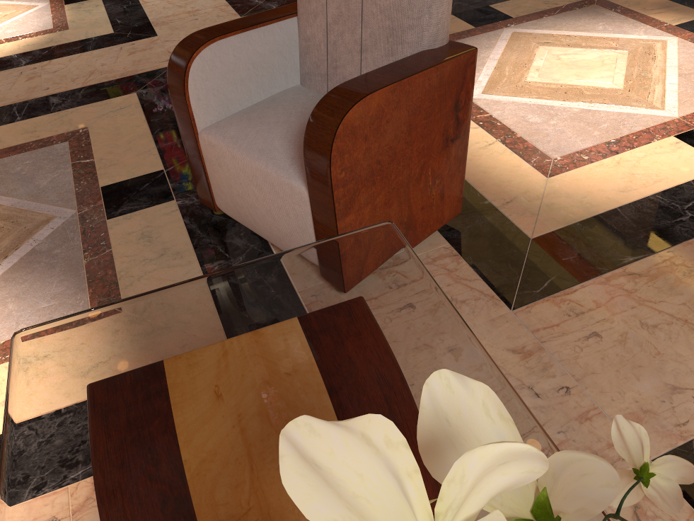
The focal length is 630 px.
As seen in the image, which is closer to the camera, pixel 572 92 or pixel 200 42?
pixel 200 42

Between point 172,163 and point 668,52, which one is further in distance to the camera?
point 668,52

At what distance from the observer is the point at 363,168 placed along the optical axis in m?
1.55

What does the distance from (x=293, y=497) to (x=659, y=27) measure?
135 inches

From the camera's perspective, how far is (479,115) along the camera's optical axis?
8.33ft

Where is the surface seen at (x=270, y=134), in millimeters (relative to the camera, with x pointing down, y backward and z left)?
(-362, -1792, 220)

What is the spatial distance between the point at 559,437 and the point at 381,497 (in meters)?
1.25

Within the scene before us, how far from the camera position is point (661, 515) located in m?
1.25

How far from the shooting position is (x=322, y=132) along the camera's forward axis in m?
1.45

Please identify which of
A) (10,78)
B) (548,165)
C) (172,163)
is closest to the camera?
(548,165)

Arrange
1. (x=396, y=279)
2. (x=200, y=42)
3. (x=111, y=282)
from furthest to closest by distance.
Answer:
(x=111, y=282) > (x=200, y=42) > (x=396, y=279)

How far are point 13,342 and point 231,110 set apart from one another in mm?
1072

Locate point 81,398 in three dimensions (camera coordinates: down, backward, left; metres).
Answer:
(0.21, -0.98, 0.41)

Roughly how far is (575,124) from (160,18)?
268 cm

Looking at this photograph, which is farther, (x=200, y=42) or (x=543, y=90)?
(x=543, y=90)

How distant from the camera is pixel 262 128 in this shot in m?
1.82

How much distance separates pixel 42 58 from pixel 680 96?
3.26 meters

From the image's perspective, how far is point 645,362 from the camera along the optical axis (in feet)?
5.04

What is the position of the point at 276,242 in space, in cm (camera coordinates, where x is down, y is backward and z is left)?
(-5, -188, 21)

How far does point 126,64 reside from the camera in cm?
331

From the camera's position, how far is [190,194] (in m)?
2.29

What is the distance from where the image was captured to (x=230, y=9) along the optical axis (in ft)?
12.6

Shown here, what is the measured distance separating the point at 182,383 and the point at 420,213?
101cm
